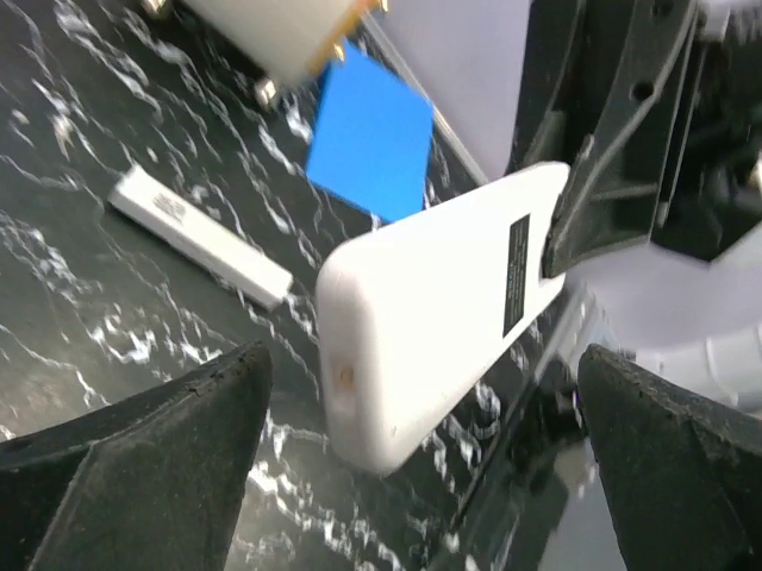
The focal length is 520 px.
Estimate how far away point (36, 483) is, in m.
0.06
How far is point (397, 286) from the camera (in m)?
0.10
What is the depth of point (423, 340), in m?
0.11
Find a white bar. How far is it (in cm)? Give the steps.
Pixel: (144, 199)
Endpoints: (120, 182), (284, 296)
Size in the image = √((284 − 120)² + (296 − 182)²) = 200 px
Physical size ≈ 15.2 cm
Depth = focal length × physical size / size in the image = 520 × 15.2 / 200 = 39.5 cm
